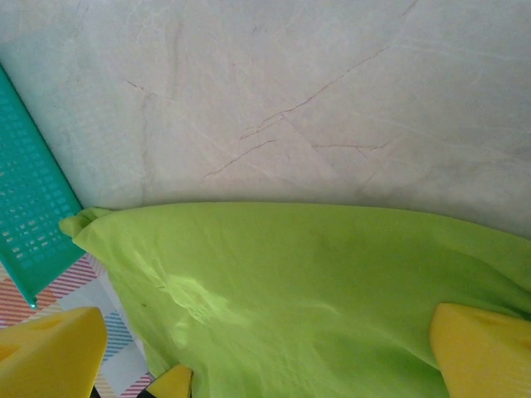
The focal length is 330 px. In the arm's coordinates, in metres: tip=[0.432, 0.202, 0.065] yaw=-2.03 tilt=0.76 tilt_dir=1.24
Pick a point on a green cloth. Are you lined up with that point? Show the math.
Green cloth: pixel (288, 300)
Going straight down, the gripper lands at: (342, 253)
Offset right in the picture ≈ -0.021 m
Offset up in the picture ≈ -0.037 m
Picture right, in the arm's axes = (cos(yaw), sin(yaw)) = (cos(-2.03), sin(-2.03)) = (-0.443, -0.896)
Picture up, in the arm's axes = (-sin(yaw), cos(yaw)) = (0.896, -0.443)
Move = offset right * picture right + offset up * picture up = -0.021 * (-0.443, -0.896) + (-0.037) * (0.896, -0.443) = (-0.024, 0.035) m
New position = tip + move = (0.432, 0.202) + (-0.024, 0.035) = (0.408, 0.237) m
Length of the move = sqrt((-0.024)^2 + 0.035^2) = 0.042 m
Lined up (within 0.02 m)? 0.042 >= 0.02, so no
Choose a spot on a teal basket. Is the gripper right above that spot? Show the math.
Teal basket: pixel (37, 198)
Going straight down, the gripper lands at: (342, 253)
Offset right in the picture ≈ -0.399 m
Offset up in the picture ≈ -0.123 m (as if seen from straight overhead; perspective puts the point's pixel above the landing spot)
Picture right, in the arm's axes = (cos(yaw), sin(yaw)) = (cos(-2.03), sin(-2.03)) = (-0.443, -0.896)
Picture up, in the arm's axes = (-sin(yaw), cos(yaw)) = (0.896, -0.443)
Move = offset right * picture right + offset up * picture up = -0.399 * (-0.443, -0.896) + (-0.123) * (0.896, -0.443) = (0.067, 0.412) m
New position = tip + move = (0.432, 0.202) + (0.067, 0.412) = (0.499, 0.614) m
Length of the move = sqrt(0.067^2 + 0.412^2) = 0.417 m
Lined up (within 0.02 m)? 0.417 >= 0.02, so no
